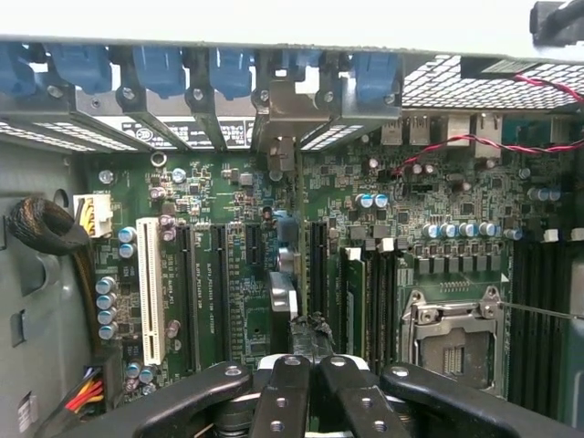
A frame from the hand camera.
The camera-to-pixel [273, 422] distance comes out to 8 cm.
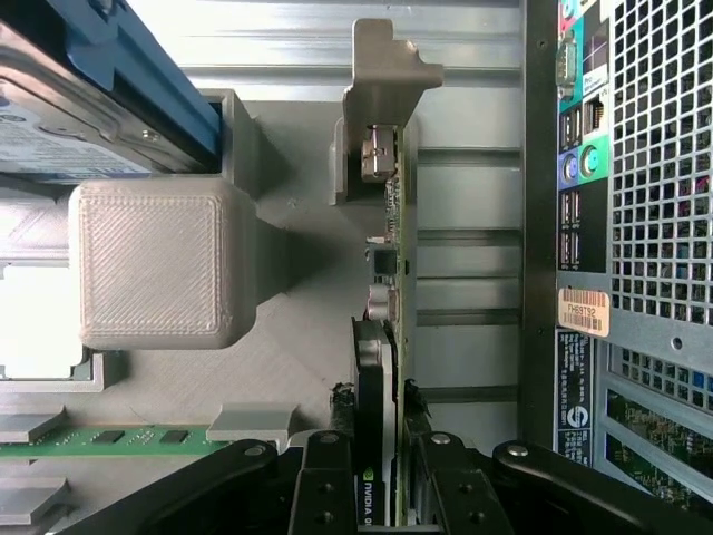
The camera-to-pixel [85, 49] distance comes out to 8 cm.
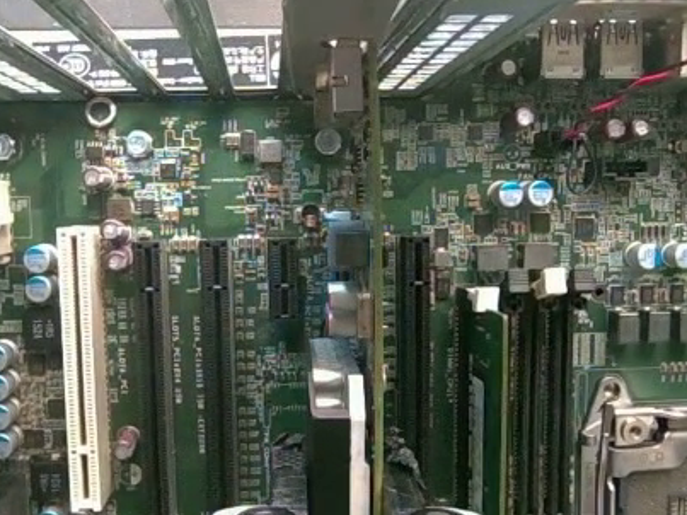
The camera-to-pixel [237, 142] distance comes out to 21 cm.
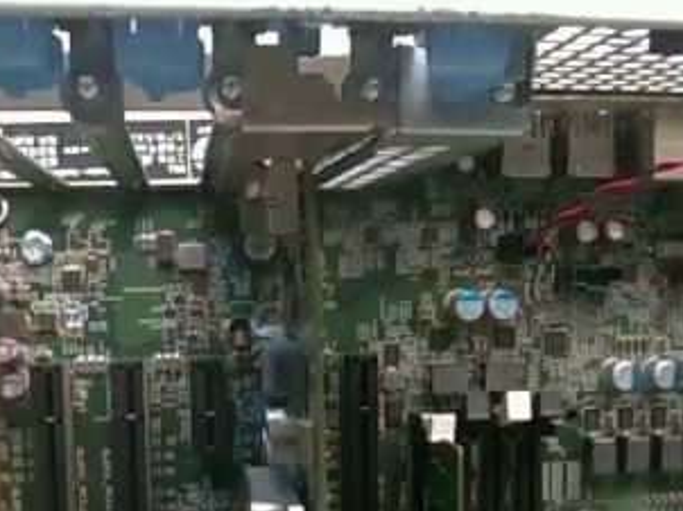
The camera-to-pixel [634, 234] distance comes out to 26 cm.
